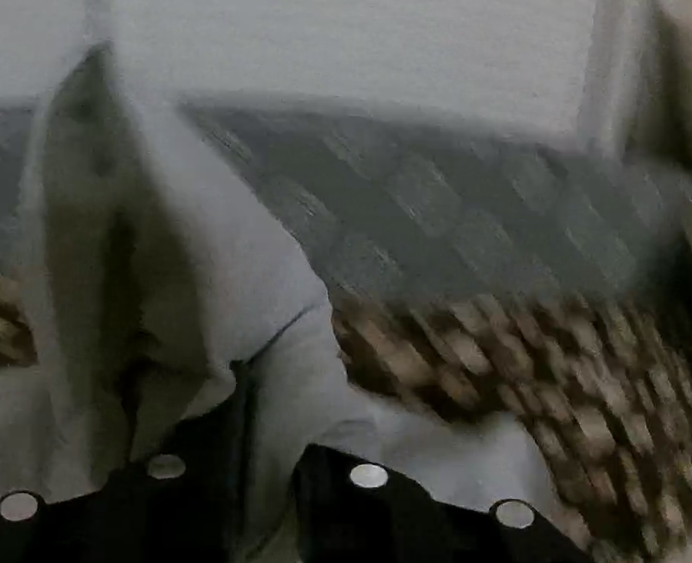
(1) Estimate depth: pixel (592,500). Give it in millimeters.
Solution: 403 millimeters.
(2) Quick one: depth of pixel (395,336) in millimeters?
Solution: That's 583 millimeters.
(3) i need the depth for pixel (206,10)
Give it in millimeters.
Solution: Approximately 672 millimeters.
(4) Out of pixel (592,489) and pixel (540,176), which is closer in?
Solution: It's pixel (592,489).
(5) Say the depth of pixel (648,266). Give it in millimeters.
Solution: It's about 732 millimeters away.
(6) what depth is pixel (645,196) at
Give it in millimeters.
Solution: Around 706 millimeters.
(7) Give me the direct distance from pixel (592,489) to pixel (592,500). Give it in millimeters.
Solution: About 15 millimeters apart.
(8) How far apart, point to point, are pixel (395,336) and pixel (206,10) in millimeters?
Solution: Roughly 592 millimeters in a straight line.
